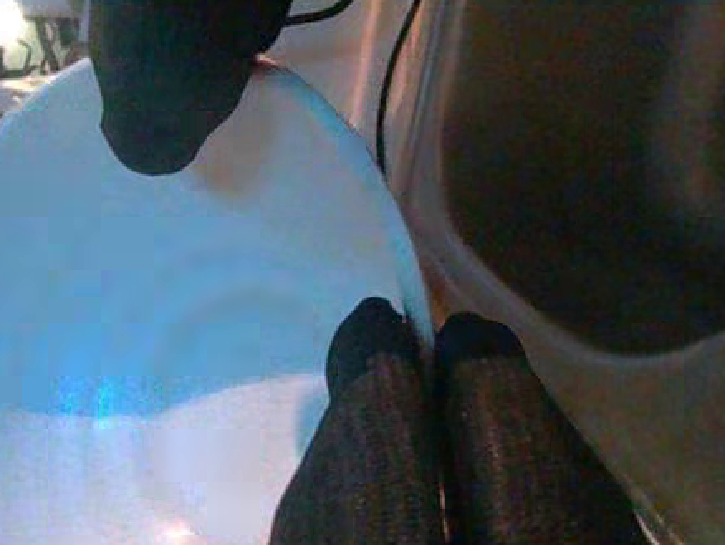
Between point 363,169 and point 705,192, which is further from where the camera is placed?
point 705,192

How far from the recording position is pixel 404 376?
7.7 centimetres

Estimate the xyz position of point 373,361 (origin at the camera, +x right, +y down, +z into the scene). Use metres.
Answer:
(0.001, 0.011, 0.079)

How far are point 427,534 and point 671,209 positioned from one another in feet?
1.248

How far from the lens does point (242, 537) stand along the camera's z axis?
156mm

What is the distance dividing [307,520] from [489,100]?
399 mm

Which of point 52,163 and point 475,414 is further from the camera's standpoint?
point 52,163

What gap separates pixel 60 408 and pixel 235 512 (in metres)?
0.058

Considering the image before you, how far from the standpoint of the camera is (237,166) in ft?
0.457

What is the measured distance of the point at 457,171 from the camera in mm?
417

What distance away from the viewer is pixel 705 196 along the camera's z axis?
0.384m

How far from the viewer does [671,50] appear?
1.391ft

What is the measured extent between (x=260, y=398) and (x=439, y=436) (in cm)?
8.9

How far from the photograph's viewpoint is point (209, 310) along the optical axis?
166 millimetres

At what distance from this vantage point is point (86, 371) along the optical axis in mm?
177

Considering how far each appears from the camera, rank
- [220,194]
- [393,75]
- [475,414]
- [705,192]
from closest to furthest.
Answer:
1. [475,414]
2. [220,194]
3. [705,192]
4. [393,75]

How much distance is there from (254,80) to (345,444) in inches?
3.13

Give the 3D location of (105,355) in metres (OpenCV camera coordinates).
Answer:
(-0.069, 0.022, 0.177)

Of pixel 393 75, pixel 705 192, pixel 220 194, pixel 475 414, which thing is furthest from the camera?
pixel 393 75

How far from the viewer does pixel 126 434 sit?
173mm

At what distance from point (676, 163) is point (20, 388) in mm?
377

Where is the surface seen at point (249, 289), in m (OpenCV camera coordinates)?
(-0.027, 0.004, 0.157)

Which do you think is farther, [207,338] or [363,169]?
[207,338]
